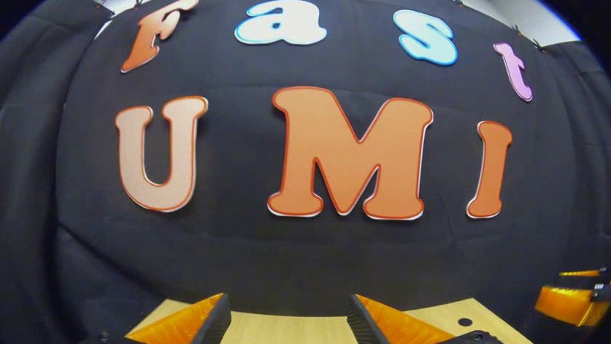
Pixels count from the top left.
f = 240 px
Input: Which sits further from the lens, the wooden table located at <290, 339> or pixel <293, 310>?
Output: Probably pixel <293, 310>.
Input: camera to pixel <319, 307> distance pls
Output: Its depth is about 54.2 centimeters.
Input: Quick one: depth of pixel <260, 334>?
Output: Looks like 45.3 centimeters.
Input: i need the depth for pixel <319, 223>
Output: It's roughly 54.7 centimeters from the lens.
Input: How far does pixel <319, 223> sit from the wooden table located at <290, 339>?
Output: About 35.5 centimeters, straight-line.
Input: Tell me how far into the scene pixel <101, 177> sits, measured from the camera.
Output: It's about 53.4 centimeters away.
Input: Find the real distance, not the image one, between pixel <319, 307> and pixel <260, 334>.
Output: 18.5 centimeters
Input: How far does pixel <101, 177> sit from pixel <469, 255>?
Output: The distance is about 117.6 centimeters.
